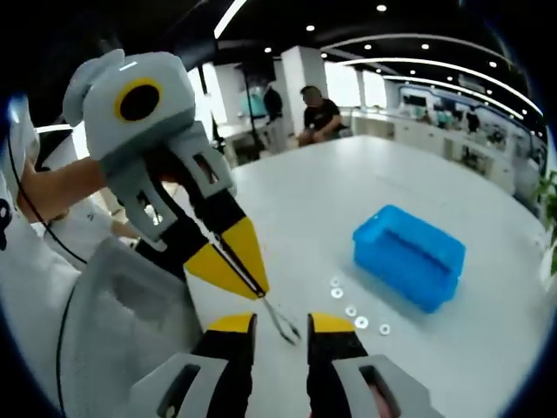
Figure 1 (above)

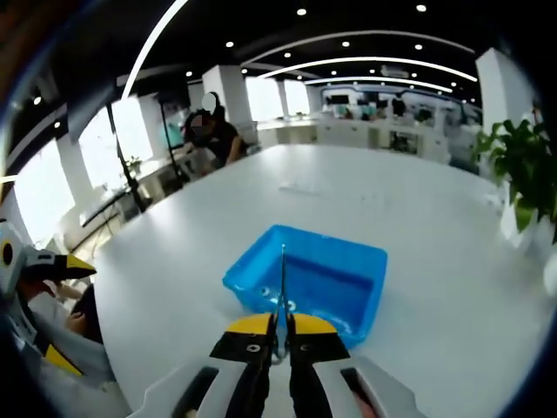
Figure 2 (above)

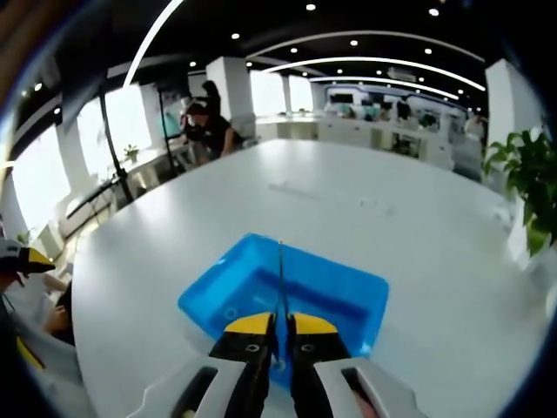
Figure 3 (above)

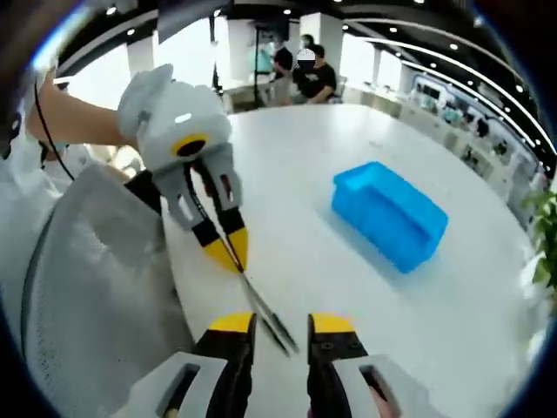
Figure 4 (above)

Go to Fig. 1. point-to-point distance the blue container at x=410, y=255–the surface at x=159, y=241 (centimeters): 33.7
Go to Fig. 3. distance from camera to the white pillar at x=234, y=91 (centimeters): 288.9
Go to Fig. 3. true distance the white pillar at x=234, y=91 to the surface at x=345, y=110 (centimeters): 281.0
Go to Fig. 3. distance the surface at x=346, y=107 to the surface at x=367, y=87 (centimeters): 100.2
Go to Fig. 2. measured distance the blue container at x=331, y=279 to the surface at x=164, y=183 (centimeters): 274.5
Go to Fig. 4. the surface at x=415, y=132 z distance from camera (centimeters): 65.0
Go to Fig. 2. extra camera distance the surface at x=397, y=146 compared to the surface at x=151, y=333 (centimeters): 323.1
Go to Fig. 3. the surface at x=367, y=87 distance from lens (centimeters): 362.1
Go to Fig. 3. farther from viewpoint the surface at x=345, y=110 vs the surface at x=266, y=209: surface at x=345, y=110
